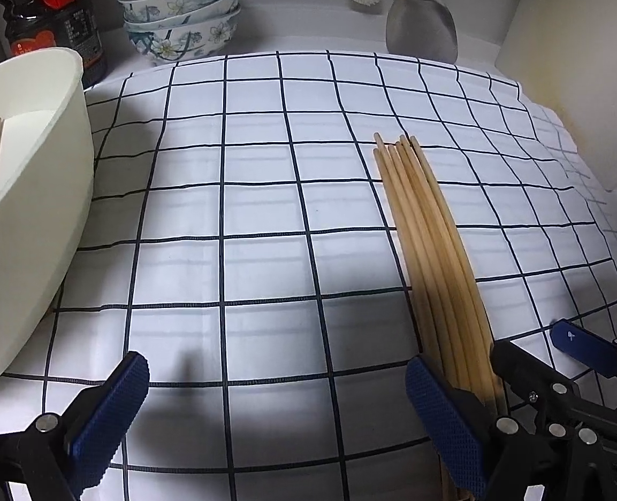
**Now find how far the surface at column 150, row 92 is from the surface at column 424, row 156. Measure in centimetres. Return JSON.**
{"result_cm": 23.0}

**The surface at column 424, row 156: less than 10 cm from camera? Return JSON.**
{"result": false}

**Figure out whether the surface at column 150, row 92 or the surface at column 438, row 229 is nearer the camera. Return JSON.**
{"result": "surface at column 438, row 229"}

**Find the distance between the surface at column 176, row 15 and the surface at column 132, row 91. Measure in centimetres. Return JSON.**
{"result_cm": 8.0}

